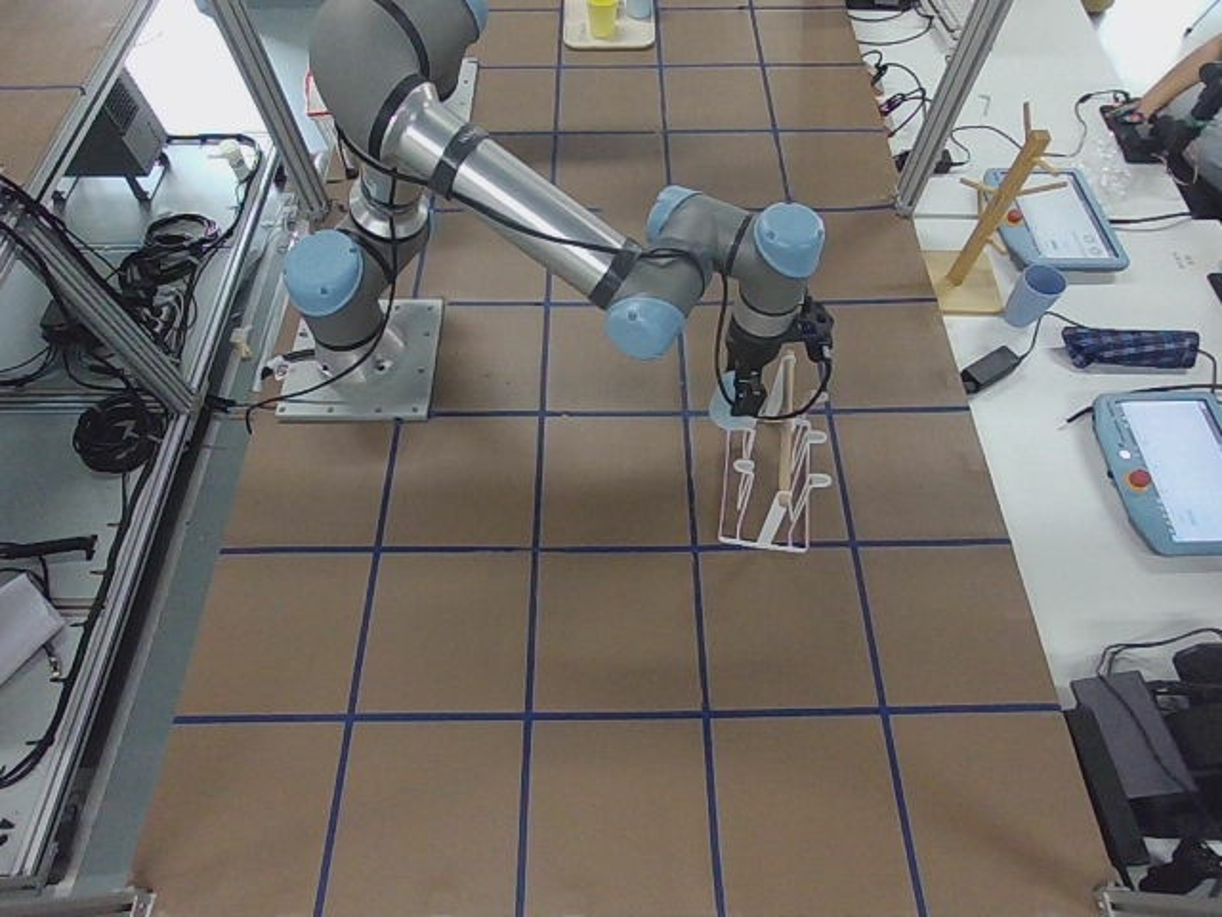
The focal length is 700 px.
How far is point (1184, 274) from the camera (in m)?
1.424
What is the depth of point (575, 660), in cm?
98.1
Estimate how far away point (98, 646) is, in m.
1.643
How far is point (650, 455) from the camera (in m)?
1.140
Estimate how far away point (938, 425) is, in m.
1.157
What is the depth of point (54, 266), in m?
1.488
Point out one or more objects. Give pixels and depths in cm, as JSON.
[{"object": "black cable bundle", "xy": [117, 432], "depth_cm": 199.1}, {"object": "blue cup on desk", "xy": [1039, 285], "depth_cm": 130.1}, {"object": "black power adapter", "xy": [1003, 360], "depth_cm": 129.8}, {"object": "grey control box", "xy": [126, 138], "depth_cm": 219.1}, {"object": "wooden mug tree stand", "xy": [970, 277], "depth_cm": 139.9}, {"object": "dark blue pencil case", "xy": [1085, 348], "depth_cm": 130.5}]
